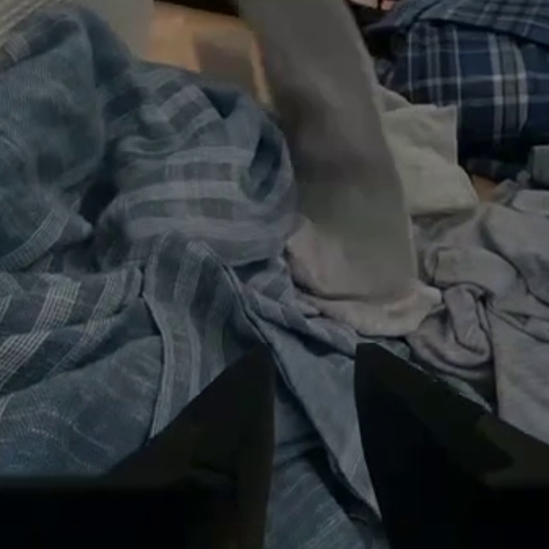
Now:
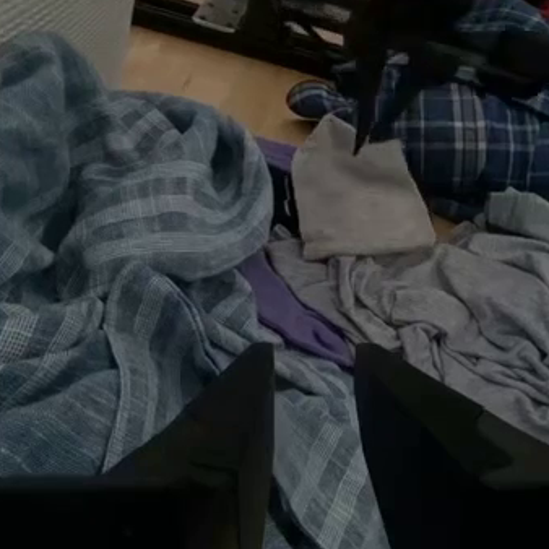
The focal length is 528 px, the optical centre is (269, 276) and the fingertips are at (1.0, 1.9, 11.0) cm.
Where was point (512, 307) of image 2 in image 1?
out of view
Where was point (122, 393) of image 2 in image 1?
[166, 359]
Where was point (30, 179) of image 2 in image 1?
[64, 149]
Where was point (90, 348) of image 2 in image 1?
[132, 315]
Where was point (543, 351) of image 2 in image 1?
out of view
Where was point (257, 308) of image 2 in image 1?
[293, 279]
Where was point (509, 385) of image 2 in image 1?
out of view
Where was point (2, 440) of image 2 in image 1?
[52, 404]
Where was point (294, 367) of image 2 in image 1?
[335, 333]
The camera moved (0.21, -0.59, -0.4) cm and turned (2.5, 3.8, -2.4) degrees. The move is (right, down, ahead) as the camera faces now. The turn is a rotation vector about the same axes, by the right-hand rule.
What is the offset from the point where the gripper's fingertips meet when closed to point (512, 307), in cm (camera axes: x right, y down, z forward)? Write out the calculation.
In image 1: out of view, so can't triangulate
Estimated depth: about 29.0 cm
Right of the camera: about 13.5 cm
Down from the camera: about 1.7 cm
Offset = (right, down, depth) - fingertips = (13.5, 1.7, 29.0) - (1.0, 1.9, 11.0) = (12.5, -0.2, 18.0) cm
Between the fingers? no
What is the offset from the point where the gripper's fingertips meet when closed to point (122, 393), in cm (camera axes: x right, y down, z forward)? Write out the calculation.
In image 1: (166, 359)
Lens distortion: small, but the point shifts too little to triangulate reliably
Estimated depth: about 17.1 cm
Right of the camera = (x - centre x) * depth / focal length = (122 - 269) * 17.1 / 528 = -4.8 cm
Down from the camera = (y - centre y) * depth / focal length = (393 - 276) * 17.1 / 528 = 3.8 cm
Offset = (right, down, depth) - fingertips = (-4.8, 3.8, 17.1) - (1.0, 1.9, 11.0) = (-5.8, 1.9, 6.1) cm
Between the fingers? no
